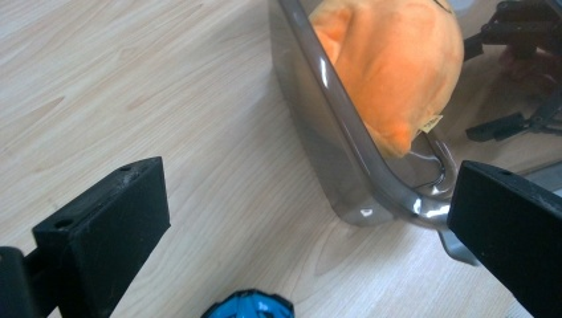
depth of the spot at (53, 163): 24.4 centimeters
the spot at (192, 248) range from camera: 22.4 centimeters
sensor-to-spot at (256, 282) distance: 21.7 centimeters
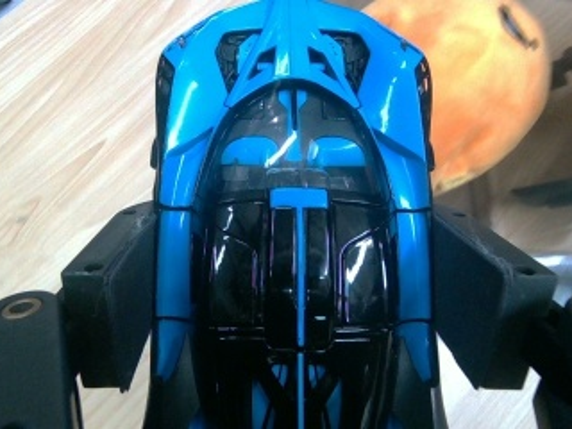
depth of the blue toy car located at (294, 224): 7.4 centimeters
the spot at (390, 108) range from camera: 8.4 centimeters
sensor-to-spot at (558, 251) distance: 28.3 centimeters
